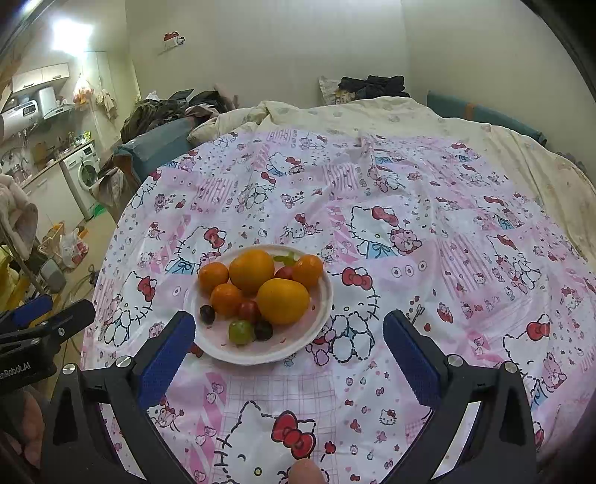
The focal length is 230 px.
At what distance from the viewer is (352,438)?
15.3cm

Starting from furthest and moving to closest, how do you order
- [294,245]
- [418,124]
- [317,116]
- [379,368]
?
[317,116] > [418,124] > [294,245] > [379,368]

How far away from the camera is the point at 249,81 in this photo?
4.053 feet

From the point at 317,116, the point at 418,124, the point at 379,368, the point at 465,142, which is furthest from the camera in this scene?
the point at 317,116

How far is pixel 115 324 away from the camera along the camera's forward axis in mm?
258

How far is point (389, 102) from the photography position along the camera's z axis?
1009mm

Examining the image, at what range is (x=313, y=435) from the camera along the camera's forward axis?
0.16m

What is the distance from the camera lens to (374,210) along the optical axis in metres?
0.40

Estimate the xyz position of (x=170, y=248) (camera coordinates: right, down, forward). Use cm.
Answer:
(-22.2, 0.1, 39.1)

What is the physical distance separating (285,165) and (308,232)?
291 mm

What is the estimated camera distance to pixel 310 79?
1280mm

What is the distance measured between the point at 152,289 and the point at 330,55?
171.8 centimetres

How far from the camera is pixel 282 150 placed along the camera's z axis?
66.0 centimetres

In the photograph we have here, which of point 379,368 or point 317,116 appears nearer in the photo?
point 379,368

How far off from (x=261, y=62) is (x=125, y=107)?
243.7 cm

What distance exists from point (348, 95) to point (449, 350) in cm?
151.3

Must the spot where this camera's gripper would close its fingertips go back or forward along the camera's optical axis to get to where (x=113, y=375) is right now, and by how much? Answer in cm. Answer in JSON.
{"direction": "back", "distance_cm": 7.7}

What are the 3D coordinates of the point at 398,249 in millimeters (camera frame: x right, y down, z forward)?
(168, 2, 327)

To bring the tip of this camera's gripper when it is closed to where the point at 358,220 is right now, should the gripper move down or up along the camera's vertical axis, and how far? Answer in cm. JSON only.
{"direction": "up", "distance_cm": 8.6}

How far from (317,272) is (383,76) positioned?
5.631ft

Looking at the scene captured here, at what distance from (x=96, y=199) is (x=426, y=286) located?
3.447 ft

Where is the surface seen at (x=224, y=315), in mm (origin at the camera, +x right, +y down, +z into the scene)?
(-84, 88, 283)

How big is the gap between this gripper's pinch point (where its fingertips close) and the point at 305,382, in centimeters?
13.4

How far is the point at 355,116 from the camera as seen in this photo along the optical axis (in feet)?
3.35

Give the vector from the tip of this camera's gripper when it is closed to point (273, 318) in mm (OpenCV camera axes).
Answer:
(-19, 43, 121)

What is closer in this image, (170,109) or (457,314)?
(457,314)

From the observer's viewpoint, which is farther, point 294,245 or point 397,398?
point 294,245
